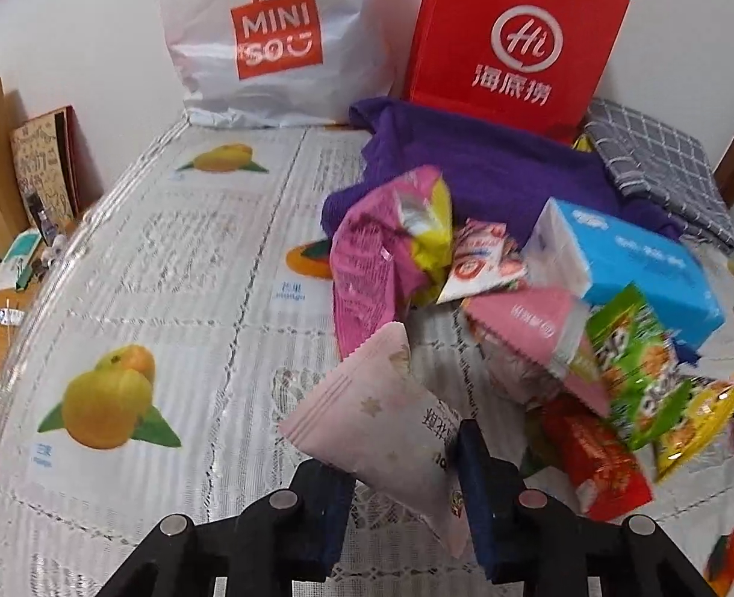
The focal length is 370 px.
Tell me how far it is between pixel 416,49 and pixel 277,484. Report lengths in centimeters. -> 44.4 cm
Along the viewing direction, how far away is pixel 642,93? Report lengths in centimeters. -> 43.0 cm
From the camera, how far is pixel 277,484? Report lengths in centimeters. -> 14.1 cm
Hey, which is nearer the camera, pixel 416,49 or pixel 398,279? -> Pixel 398,279
Answer this for the image: pixel 686,189 closer to the camera than pixel 635,228? -> No
What's the as-the-crow-flies distance from pixel 635,228 to pixel 642,93? Report lengths in centimeters. -> 44.4 cm
Along the viewing direction, how far away is pixel 510,52? Report lengths in centimeters. -> 33.5 cm
